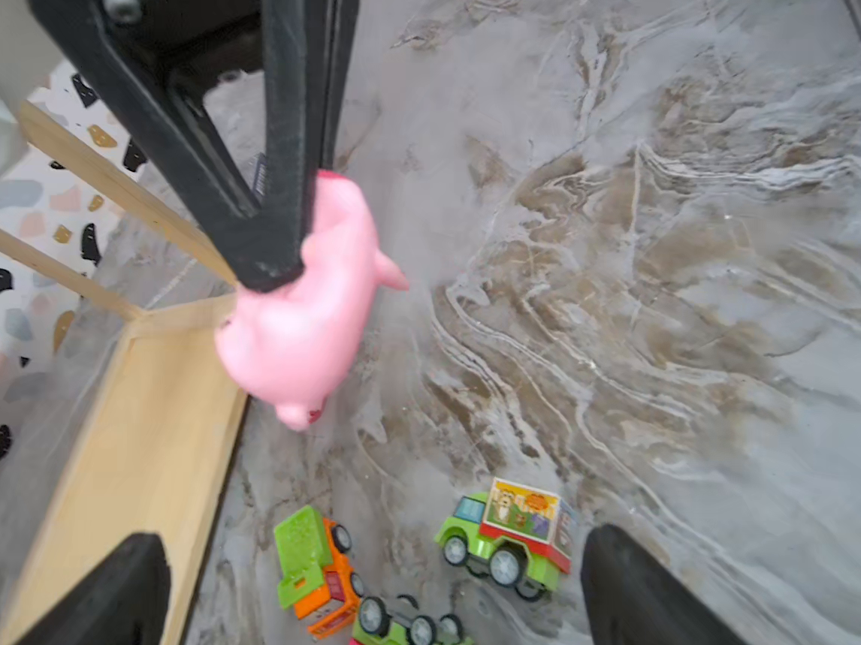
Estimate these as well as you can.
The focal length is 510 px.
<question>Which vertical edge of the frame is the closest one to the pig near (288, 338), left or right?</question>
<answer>left</answer>
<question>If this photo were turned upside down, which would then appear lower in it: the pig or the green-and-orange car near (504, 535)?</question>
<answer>the pig</answer>
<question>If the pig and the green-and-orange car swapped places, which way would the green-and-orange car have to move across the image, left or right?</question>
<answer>left</answer>
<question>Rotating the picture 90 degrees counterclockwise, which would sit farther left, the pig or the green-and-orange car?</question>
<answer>the pig</answer>
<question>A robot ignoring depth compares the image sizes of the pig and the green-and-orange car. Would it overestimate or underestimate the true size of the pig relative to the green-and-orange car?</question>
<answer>overestimate</answer>
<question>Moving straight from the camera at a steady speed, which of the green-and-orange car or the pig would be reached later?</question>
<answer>the green-and-orange car</answer>
